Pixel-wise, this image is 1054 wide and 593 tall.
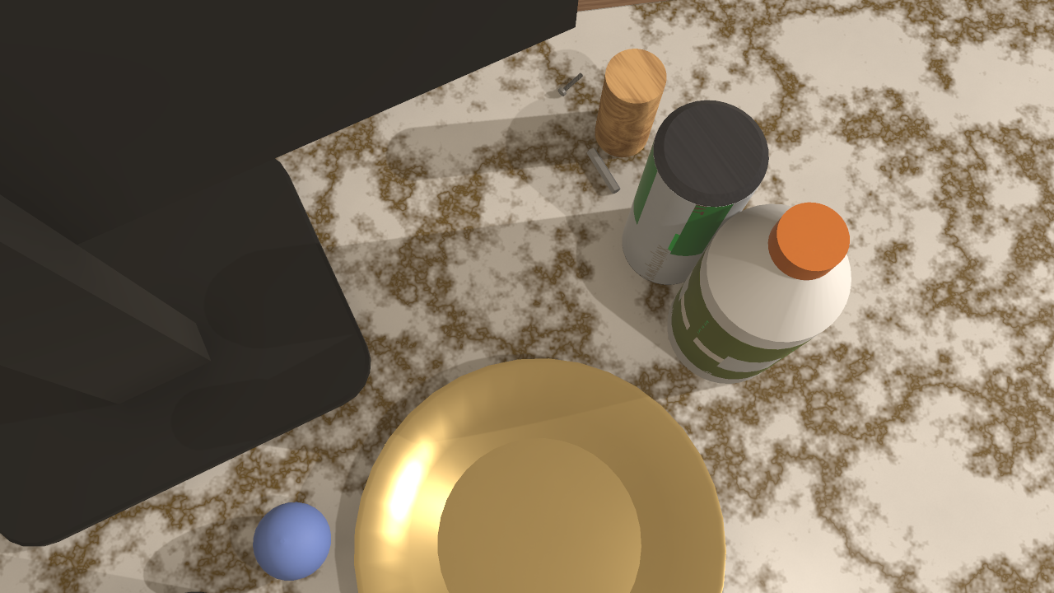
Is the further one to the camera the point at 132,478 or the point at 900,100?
the point at 900,100

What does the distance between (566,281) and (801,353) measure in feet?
0.472

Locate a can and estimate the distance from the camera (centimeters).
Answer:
(692, 187), 38.3 centimeters

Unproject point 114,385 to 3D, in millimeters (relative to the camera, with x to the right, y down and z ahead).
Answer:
(-217, 47, 451)

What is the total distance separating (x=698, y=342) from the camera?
44.8 centimetres

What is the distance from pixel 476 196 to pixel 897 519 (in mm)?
305

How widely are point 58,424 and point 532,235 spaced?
288 millimetres

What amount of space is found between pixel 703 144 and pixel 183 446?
32.2 centimetres

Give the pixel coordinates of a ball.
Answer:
(291,541)

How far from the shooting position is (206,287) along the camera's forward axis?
497 mm

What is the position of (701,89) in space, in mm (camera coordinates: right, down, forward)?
(111, -132, 546)

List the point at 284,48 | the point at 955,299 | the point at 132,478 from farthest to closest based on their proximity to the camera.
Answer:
the point at 955,299
the point at 132,478
the point at 284,48

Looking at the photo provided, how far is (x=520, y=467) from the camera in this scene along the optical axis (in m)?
0.477

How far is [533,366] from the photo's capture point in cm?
47.5

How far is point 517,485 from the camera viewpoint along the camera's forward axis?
1.557 feet

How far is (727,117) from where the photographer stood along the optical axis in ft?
1.289

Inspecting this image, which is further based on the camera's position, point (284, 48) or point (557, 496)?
point (557, 496)

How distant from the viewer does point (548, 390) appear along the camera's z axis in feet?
1.567

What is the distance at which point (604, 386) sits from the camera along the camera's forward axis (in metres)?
0.474
